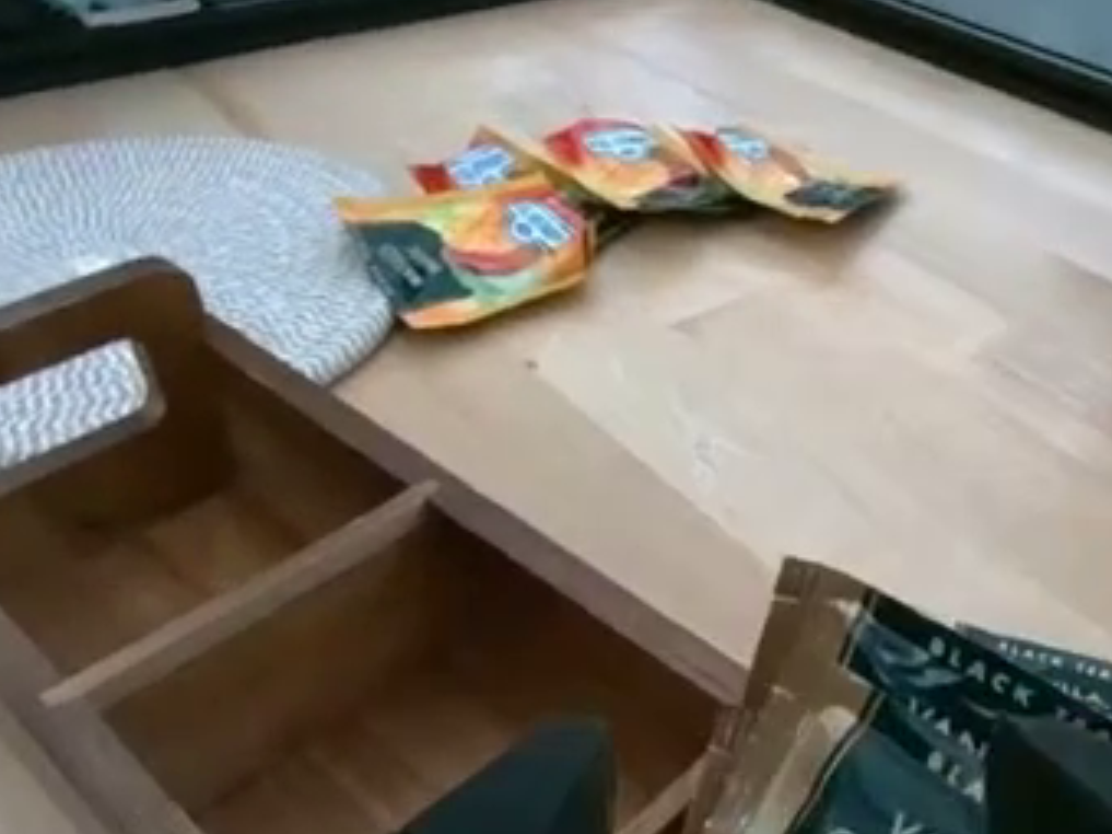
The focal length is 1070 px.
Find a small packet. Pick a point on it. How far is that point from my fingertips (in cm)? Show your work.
Where the fingertips would meet: at (803, 739), depth ≈ 10.9 cm
Small packet: at (470, 251), depth ≈ 33.5 cm
Ahead = object depth - fingertip depth = 33.5 - 10.9 = 22.6 cm
Right of the fingertips ≈ -8.2 cm
Down from the fingertips ≈ -11.4 cm
Distance = √(ahead² + right² + down²) = √(22.6² + (-8.2)² + (-11.4)²) = 26.6 cm
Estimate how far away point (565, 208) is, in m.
0.35
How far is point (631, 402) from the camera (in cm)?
29.8
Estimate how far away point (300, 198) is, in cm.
36.6
